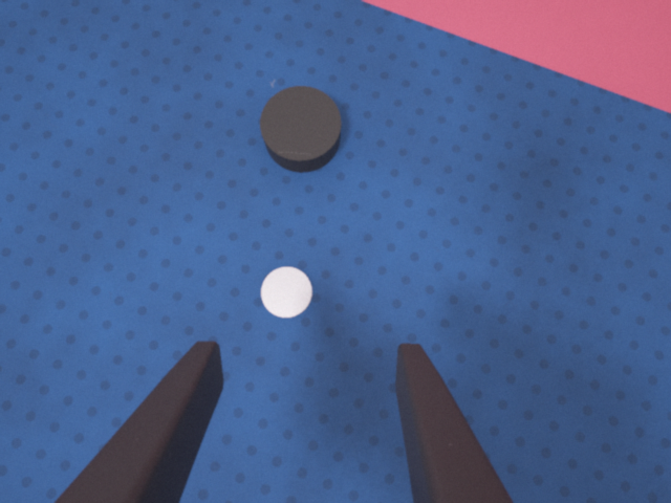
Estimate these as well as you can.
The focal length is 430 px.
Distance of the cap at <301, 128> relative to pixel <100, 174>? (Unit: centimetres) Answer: approximately 11.1 cm
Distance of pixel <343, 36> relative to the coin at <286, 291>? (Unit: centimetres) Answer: approximately 15.0 cm
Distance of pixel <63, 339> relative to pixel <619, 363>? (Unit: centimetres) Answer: approximately 27.6 cm
